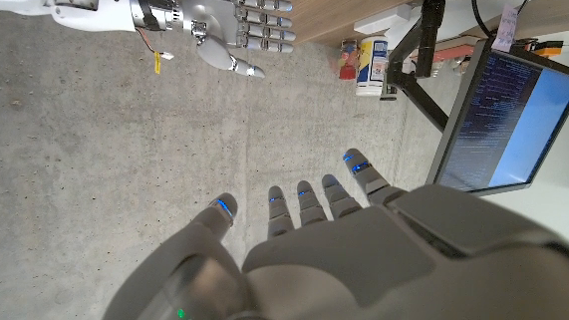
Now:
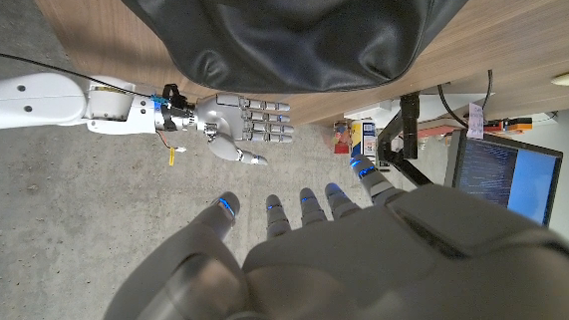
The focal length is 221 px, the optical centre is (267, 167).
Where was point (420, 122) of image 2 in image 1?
[439, 38]
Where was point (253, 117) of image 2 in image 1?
[249, 17]
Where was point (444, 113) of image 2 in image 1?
[469, 27]
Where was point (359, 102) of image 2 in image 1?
[373, 5]
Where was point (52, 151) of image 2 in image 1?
[27, 61]
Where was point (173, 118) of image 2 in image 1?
[154, 10]
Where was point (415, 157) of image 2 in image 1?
[427, 75]
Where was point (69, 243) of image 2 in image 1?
[67, 162]
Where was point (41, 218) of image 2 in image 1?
[33, 136]
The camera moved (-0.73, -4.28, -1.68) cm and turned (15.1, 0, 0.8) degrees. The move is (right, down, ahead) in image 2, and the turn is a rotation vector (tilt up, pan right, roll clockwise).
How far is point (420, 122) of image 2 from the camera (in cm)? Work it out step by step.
Match in image 1: (439, 38)
Lens distortion: small, but non-square pixels can throw off triangulation
Estimated depth ≈ 104.1 cm
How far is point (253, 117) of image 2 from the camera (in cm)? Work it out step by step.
Match in image 1: (249, 17)
Lens distortion: small, but non-square pixels can throw off triangulation
Estimated depth ≈ 50.9 cm
